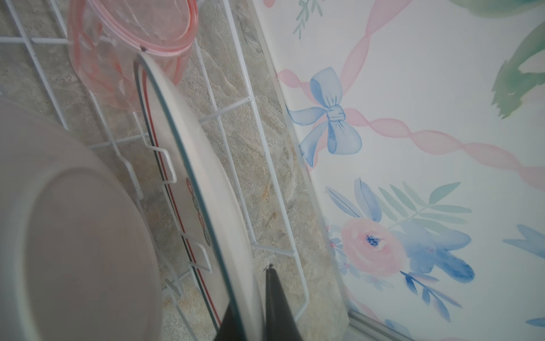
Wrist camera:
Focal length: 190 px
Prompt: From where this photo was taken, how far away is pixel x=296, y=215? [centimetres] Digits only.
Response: 36.6

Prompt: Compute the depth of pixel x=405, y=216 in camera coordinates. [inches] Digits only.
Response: 12.7

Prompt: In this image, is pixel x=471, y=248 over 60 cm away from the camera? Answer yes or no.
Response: No

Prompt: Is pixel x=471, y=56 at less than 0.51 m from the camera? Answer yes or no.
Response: Yes

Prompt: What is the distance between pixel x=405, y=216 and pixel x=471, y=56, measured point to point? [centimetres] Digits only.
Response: 22.2

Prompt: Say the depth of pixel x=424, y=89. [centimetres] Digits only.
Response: 23.9

